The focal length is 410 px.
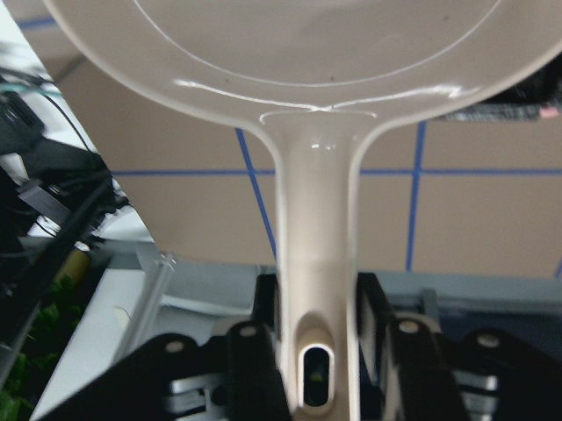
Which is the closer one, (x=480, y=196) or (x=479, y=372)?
(x=479, y=372)

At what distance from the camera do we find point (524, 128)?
542mm

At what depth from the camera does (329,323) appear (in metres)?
0.154

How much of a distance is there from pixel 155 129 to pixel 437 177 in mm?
430

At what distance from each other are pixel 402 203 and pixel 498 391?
0.606 m

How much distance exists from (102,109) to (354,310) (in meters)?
0.551

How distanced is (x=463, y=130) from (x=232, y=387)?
0.547m

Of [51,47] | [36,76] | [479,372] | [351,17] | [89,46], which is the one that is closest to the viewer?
[479,372]

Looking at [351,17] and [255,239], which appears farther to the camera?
[255,239]

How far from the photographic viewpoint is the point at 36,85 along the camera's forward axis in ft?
2.180

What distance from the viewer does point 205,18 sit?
182 mm

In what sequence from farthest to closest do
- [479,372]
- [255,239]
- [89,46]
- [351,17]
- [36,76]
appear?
[255,239]
[36,76]
[351,17]
[89,46]
[479,372]

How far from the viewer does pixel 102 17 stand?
15.8cm

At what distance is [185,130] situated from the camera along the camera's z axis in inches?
24.15

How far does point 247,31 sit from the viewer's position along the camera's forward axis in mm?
184

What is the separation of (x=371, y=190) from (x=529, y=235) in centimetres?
30.1

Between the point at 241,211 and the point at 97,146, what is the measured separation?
0.269 meters

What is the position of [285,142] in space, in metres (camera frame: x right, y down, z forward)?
(-0.001, -0.025, 0.156)

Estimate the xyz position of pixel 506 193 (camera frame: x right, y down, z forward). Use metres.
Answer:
(0.337, -0.024, 0.634)

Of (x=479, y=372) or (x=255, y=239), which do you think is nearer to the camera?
(x=479, y=372)

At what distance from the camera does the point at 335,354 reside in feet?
0.500

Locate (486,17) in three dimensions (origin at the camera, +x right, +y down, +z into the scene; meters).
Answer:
(0.084, -0.081, 0.173)

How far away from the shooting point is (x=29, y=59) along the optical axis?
61.8cm
